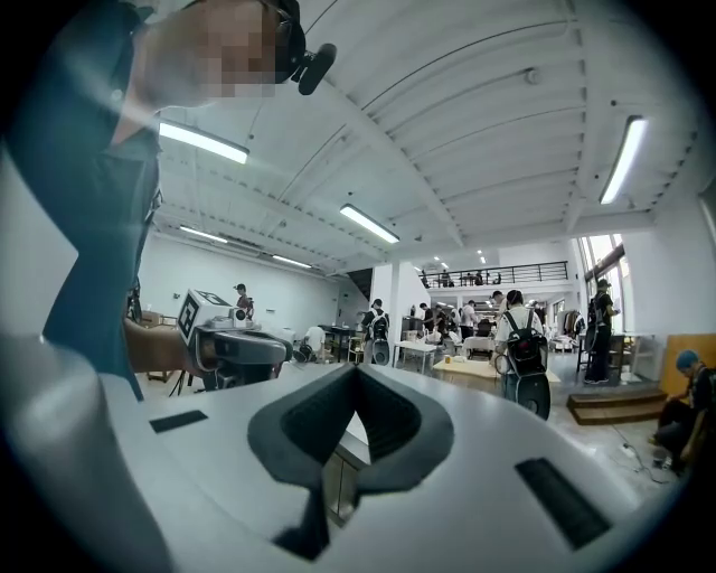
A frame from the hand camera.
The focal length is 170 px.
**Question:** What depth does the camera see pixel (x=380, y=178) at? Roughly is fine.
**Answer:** 1.83 m.

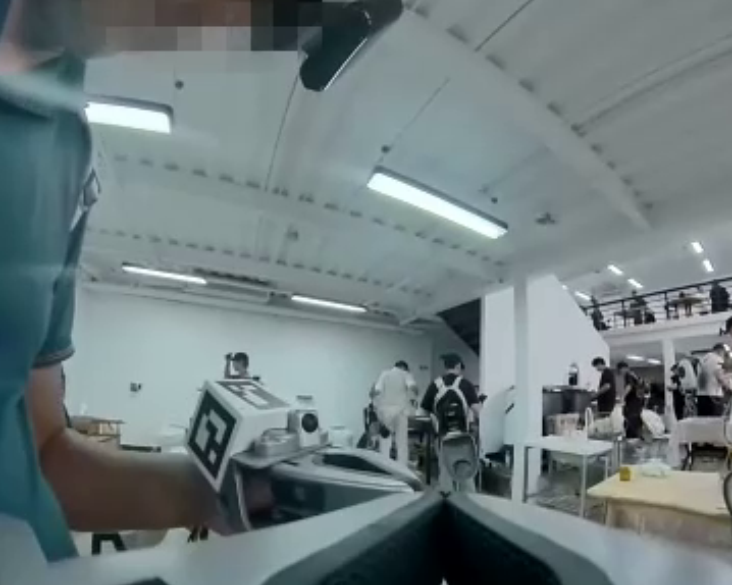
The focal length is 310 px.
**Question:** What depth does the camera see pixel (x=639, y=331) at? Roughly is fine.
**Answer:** 4.21 m.

